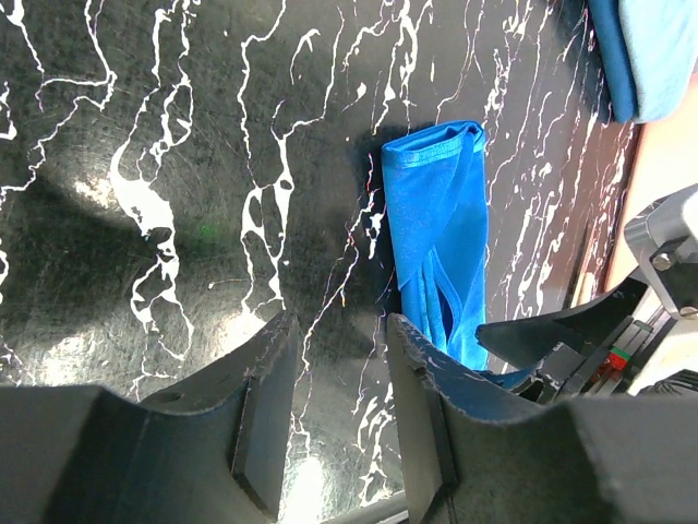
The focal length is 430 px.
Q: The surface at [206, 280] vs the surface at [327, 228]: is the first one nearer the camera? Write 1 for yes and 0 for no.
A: 1
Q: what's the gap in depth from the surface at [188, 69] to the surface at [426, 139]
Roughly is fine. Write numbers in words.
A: Eight centimetres.
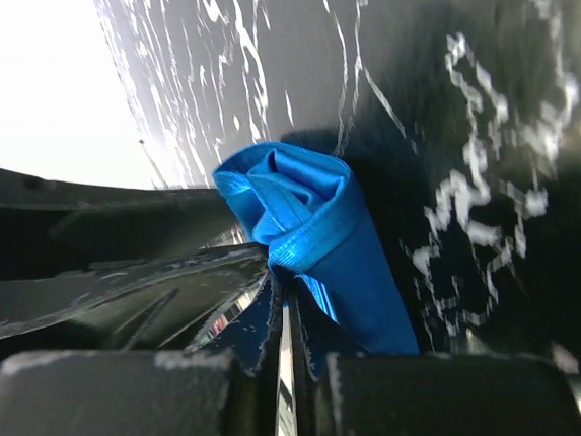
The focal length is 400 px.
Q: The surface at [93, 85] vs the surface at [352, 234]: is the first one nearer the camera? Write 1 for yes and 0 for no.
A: 0
